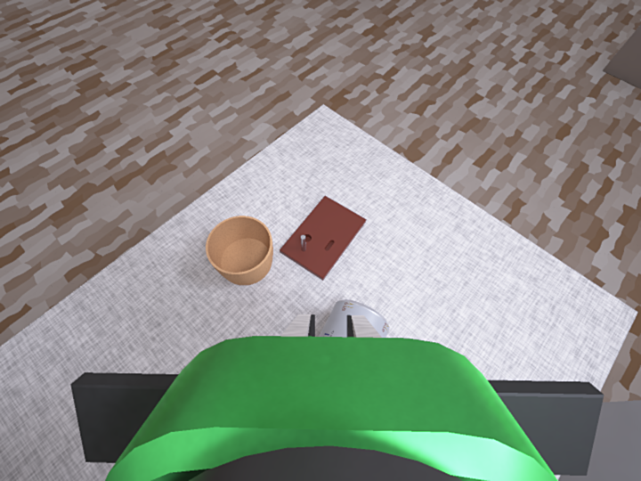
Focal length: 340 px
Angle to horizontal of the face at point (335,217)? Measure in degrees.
0
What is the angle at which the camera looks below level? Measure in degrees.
62
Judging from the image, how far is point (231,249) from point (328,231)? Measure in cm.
13.0
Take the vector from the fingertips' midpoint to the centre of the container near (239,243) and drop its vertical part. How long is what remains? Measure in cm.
17.8
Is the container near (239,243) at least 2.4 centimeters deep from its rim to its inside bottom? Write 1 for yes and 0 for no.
1
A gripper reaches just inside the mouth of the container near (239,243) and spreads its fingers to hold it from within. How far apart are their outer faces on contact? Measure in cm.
7.3
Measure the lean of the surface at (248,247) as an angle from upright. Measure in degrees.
90
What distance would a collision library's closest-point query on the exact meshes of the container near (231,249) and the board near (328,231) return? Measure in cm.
1.0
